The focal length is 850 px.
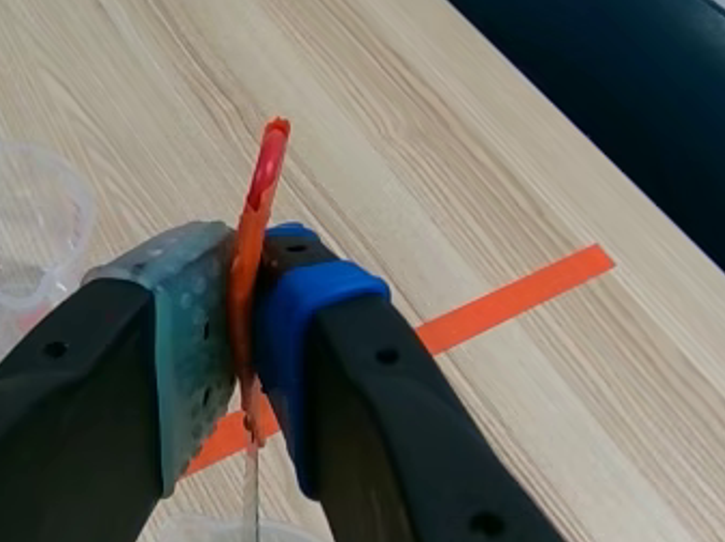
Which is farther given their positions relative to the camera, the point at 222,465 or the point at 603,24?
the point at 603,24

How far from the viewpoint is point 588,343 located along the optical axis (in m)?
0.50

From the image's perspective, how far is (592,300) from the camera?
0.52 meters

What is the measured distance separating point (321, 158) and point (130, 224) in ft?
0.44

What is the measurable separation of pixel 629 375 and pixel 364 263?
0.17 metres

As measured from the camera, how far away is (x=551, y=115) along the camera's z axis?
2.013 ft

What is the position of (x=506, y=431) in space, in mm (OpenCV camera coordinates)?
(76, 85, 456)

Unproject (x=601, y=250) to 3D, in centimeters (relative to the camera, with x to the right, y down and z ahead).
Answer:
(15.2, -1.3, 54.5)

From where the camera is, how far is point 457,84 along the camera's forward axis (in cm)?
61.5

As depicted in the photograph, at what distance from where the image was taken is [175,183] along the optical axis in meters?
0.51

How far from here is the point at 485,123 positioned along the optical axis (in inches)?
23.47

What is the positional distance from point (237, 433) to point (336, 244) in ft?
0.45

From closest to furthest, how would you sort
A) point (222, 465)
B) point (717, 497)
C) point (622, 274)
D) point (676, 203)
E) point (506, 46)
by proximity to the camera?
point (222, 465)
point (717, 497)
point (622, 274)
point (676, 203)
point (506, 46)

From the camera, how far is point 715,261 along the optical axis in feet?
1.93

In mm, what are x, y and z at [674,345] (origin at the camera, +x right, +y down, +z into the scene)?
(185, 44, 509)

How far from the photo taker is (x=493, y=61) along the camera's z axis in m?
0.64

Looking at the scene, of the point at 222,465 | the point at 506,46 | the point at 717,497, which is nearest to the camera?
the point at 222,465

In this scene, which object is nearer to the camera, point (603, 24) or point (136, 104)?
point (136, 104)

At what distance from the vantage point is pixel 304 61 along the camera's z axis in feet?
1.97

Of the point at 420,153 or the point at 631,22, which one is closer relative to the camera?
the point at 420,153

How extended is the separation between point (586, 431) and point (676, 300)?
0.12 meters

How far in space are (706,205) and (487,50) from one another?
196mm

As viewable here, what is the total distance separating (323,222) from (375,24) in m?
0.20
